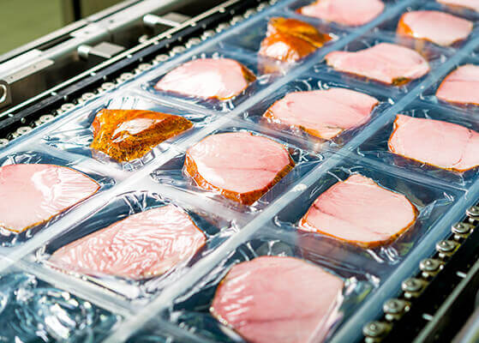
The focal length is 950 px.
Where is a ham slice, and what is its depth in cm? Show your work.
Pixel: (134, 246)
Opposite edges: (50, 261), (202, 232)
Span in pixels = √((202 − 50)² + (261 − 232)²) = 155 px
Physical span ≈ 13.0 cm
Distance from the camera = focal length × physical span / span in pixels = 950 × 13.0 / 155 = 79.7 cm
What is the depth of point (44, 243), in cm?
80.0
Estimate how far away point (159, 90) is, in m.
1.049
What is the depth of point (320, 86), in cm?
107.6
